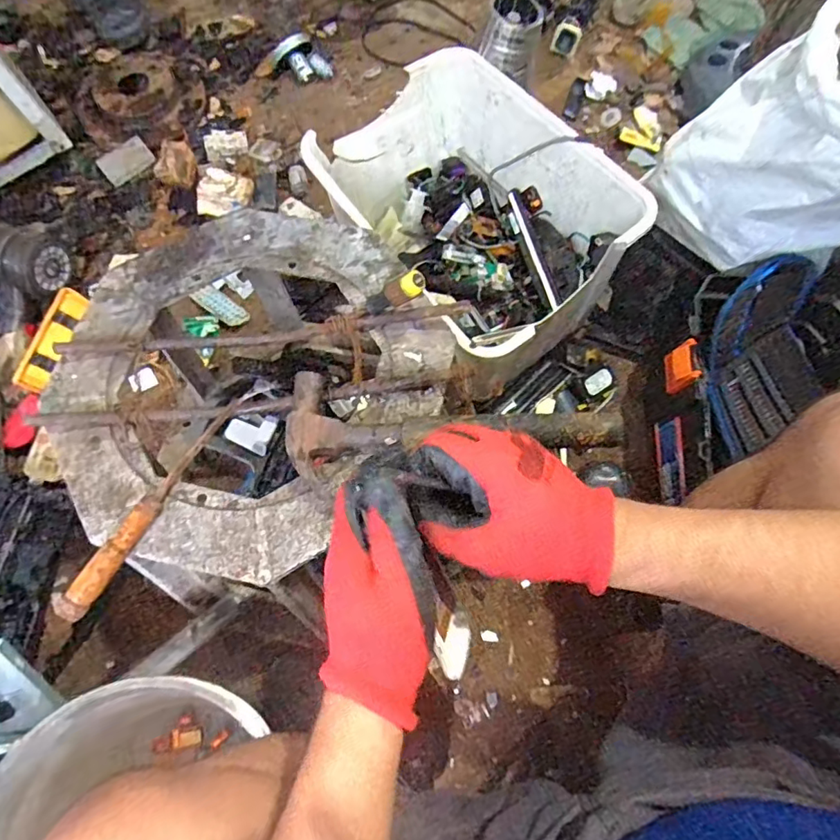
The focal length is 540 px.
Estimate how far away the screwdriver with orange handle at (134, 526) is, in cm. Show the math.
Edges: (240, 404), (54, 611)
True size ≈ 25.4 cm
Size in pixels = √((240 - 54)² + (611 - 404)²) = 278 px
Depth = focal length × true size / size in pixels = 540 × 25.4 / 278 = 49.3 cm
